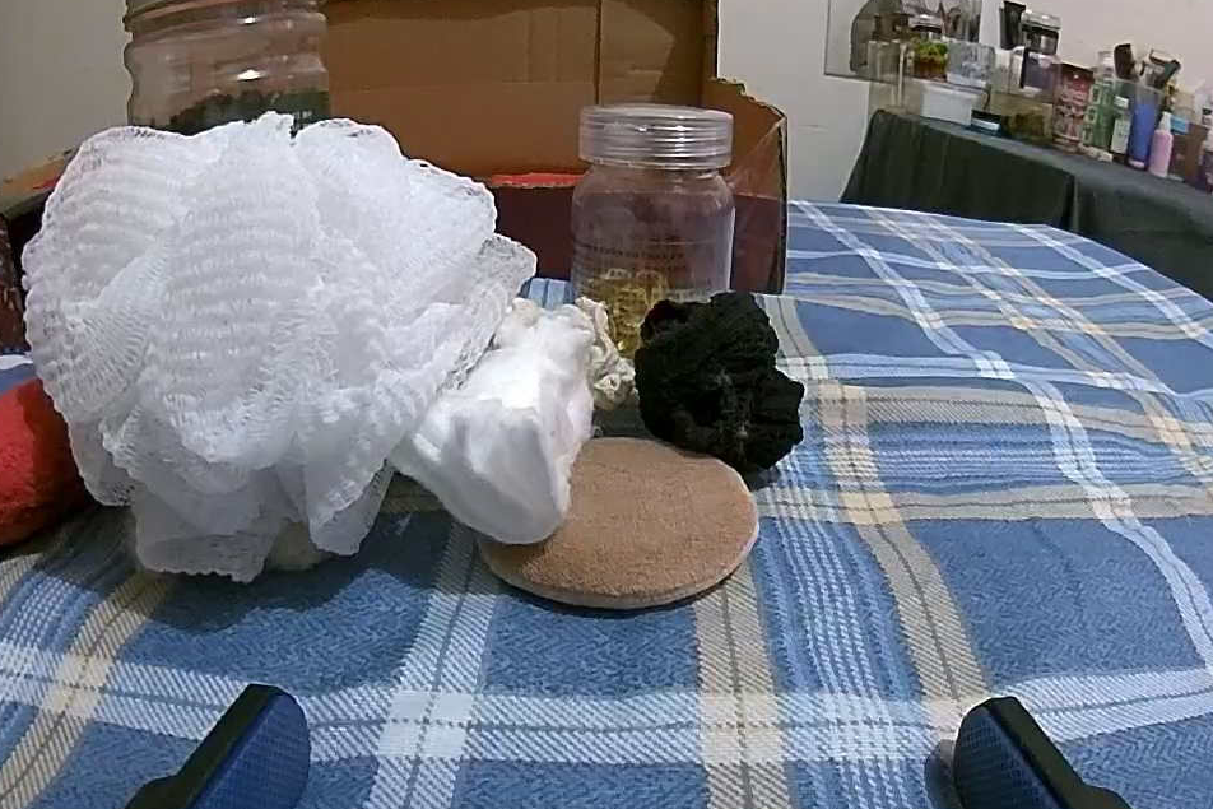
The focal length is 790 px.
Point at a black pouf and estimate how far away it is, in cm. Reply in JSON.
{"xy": [719, 400], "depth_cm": 16.5}
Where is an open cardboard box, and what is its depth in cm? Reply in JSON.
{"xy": [534, 75], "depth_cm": 48.2}
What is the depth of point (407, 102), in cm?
48.7
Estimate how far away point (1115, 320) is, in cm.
31.3
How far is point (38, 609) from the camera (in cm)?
12.3
